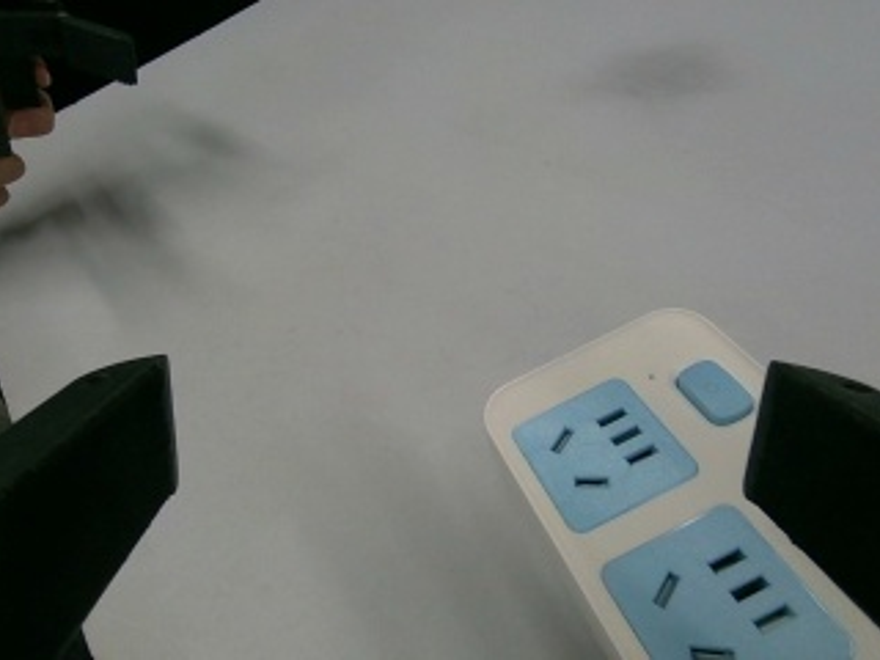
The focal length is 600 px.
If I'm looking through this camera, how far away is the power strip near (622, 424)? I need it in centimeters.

The depth is 15 centimeters.

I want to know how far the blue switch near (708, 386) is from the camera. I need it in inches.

Around 6 inches.

